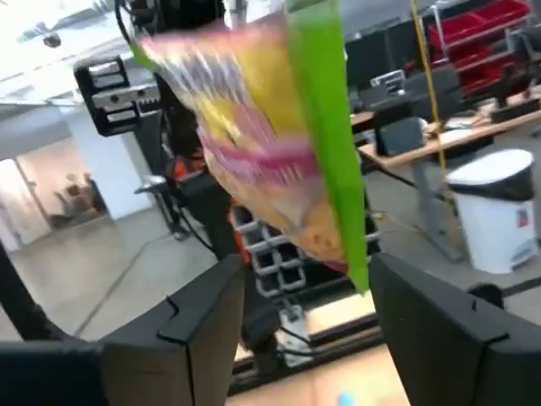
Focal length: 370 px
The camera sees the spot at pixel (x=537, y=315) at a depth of 1709 millimetres.
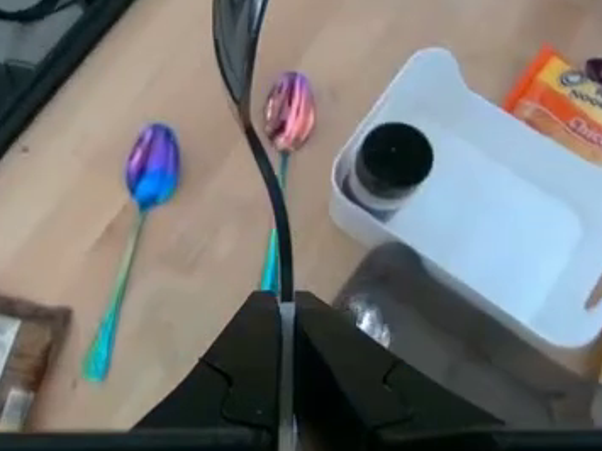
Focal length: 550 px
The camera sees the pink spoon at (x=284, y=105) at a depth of 450 millimetres.
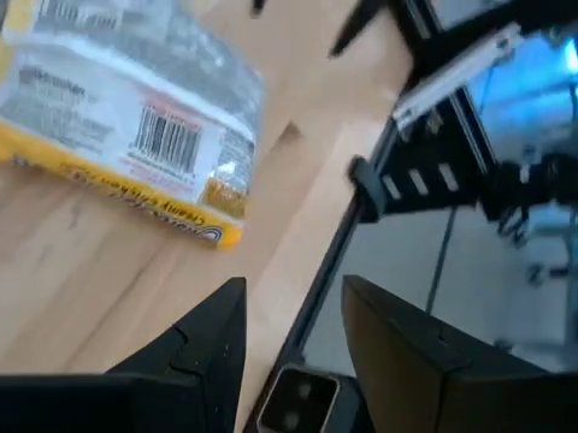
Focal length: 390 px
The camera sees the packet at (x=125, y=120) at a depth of 160 millimetres.
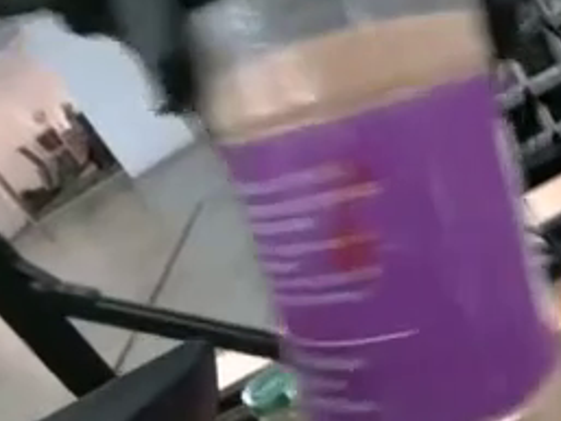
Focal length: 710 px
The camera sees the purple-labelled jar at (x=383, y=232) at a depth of 101 millimetres.
